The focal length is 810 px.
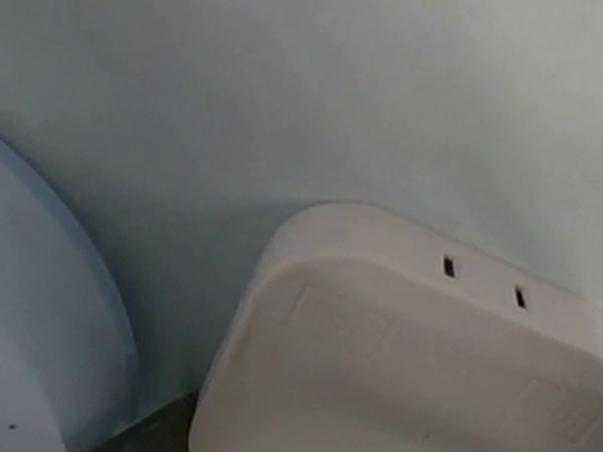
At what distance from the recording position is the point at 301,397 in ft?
0.402

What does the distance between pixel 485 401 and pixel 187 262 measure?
54 millimetres

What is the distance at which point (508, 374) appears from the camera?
11.8 cm

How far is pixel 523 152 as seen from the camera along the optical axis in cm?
12.1

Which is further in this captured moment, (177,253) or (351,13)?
(177,253)

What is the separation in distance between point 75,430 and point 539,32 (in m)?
0.086

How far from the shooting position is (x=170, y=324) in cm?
14.4

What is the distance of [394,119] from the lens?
12.2cm

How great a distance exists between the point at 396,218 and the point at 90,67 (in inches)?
1.94

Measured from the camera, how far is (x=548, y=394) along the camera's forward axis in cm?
11.9

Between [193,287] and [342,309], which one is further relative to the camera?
[193,287]

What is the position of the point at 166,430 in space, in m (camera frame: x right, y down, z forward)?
(-0.021, 0.032, 0.129)

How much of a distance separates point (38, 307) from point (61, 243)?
0.041 feet

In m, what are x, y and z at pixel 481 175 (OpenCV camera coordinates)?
(0.028, -0.008, 0.124)

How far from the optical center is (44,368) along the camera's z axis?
0.113 m

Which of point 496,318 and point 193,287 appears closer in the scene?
point 496,318

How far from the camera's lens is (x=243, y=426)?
12.7 centimetres

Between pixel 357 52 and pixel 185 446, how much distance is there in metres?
0.069

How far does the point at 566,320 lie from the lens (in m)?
0.121

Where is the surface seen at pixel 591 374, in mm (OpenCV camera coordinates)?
(44, 22, 118)

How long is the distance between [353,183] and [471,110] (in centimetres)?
2.1
